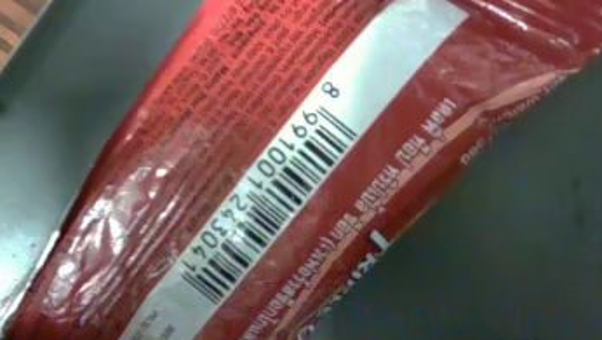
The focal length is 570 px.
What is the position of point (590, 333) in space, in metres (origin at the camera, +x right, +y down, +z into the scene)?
(0.048, 0.027, 0.097)

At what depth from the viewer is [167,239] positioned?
82 mm

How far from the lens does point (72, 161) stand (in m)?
0.10

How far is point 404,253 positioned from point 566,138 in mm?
32

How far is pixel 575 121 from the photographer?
0.10 meters

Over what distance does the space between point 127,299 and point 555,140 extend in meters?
0.07

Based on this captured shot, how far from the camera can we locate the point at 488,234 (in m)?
0.10

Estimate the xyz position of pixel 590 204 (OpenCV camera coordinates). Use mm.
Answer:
(47, 6, 97)

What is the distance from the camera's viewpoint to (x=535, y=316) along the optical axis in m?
0.10

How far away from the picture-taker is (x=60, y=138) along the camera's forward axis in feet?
0.31

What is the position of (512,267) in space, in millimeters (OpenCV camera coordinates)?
(35, 16, 97)

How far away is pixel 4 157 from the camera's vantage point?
9.6cm

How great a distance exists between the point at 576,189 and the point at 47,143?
90mm

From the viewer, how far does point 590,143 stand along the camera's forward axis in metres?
0.10

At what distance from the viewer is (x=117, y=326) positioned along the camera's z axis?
0.270 feet
